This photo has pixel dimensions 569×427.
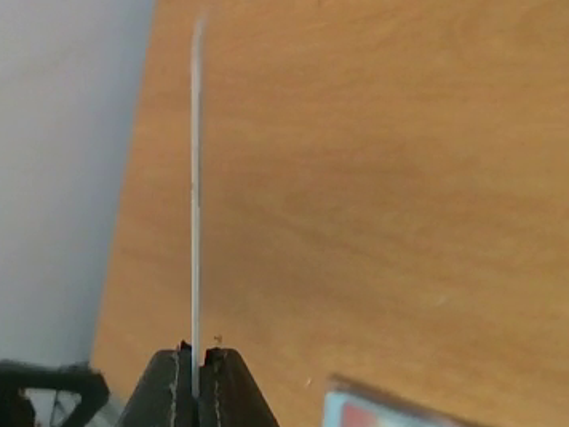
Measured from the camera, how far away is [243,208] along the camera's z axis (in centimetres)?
48.8

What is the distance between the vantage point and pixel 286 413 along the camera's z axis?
1.368ft

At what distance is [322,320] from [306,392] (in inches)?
1.81

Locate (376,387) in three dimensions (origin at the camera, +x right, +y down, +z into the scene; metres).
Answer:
(0.048, 0.094, 0.359)

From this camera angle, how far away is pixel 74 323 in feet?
2.525

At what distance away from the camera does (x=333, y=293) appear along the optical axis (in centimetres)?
39.6

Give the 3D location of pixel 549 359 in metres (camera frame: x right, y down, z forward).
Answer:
(0.109, 0.060, 0.285)

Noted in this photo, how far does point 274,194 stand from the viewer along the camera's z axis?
18.02 inches

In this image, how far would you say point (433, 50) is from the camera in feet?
1.153

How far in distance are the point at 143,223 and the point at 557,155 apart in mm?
437

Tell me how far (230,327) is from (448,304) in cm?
20.1

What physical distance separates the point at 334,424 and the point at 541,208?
0.530ft

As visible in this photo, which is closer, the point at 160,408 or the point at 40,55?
the point at 160,408

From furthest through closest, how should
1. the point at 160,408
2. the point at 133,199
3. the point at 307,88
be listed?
the point at 133,199, the point at 307,88, the point at 160,408

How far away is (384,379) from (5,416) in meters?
0.203

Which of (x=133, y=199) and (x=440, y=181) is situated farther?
(x=133, y=199)

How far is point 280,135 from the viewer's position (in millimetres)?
459

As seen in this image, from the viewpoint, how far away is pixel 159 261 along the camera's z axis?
0.594 meters

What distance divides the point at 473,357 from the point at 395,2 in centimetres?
20.4

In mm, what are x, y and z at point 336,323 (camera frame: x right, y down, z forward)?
(30, 65, 391)

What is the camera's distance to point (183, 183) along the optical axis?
57.4 centimetres

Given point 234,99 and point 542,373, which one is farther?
point 234,99

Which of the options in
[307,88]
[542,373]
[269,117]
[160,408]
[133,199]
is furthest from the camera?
[133,199]
